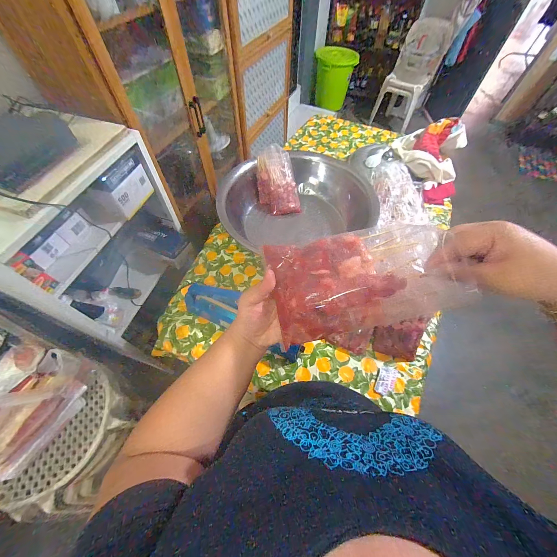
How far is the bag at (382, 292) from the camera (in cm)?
30.7
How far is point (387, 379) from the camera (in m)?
0.711
